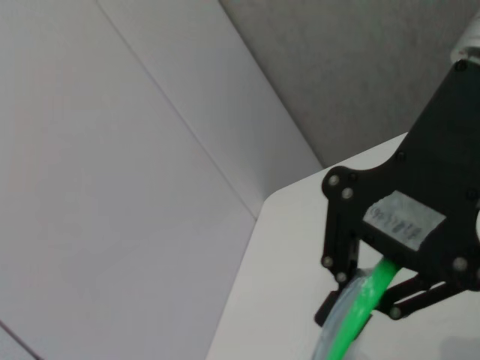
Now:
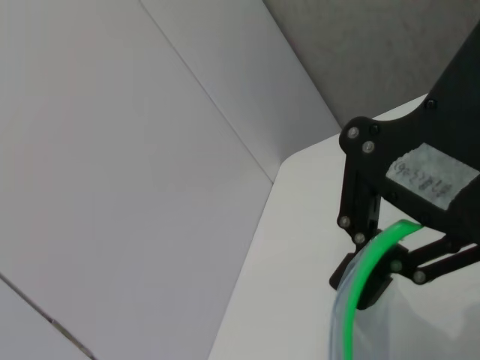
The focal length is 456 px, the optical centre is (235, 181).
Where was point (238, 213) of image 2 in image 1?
[222, 249]
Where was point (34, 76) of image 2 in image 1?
[27, 117]
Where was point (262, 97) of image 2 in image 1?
[246, 135]
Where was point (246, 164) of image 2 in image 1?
[230, 200]
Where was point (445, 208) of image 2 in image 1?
[416, 249]
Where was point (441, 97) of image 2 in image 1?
[410, 149]
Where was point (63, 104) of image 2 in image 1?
[54, 144]
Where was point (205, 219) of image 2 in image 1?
[190, 255]
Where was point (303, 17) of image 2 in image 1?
[284, 60]
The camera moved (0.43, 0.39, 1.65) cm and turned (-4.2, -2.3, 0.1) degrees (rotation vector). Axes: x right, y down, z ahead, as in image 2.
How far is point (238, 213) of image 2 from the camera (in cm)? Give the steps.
Same point in image 1: (222, 249)
Lens distortion: small
With the camera's turn undone = (222, 249) rotated by (4.2, 2.3, -0.1) degrees = (240, 215)
Shift in x = 240 - 238 = 2 px, too small to triangulate
Depth ≈ 61.3 cm
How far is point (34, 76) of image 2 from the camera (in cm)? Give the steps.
Same point in image 1: (27, 117)
Lens distortion: small
With the camera's turn undone = (27, 117) rotated by (4.2, 2.3, -0.1) degrees = (46, 84)
Shift in x = 46 - 34 = 12 px
Pixels from centre = 46 - 235 = -189 px
Depth = (focal length * move right - pixels from centre * move ahead) / shift = (456 * 0.43 - (-189) * 1.65) / 12 = (196.08 - (-311.85)) / 12 = 507.93 / 12 = 42.3 cm
